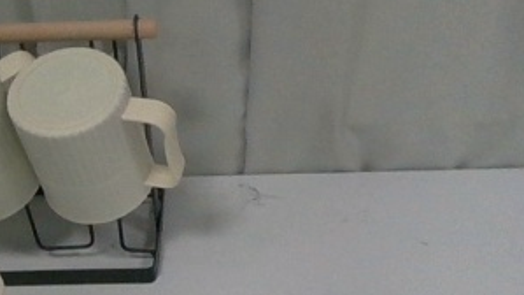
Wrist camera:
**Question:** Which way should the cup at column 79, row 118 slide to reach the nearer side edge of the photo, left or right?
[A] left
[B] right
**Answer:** A

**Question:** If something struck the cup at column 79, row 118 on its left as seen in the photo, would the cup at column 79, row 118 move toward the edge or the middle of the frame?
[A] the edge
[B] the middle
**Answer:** B

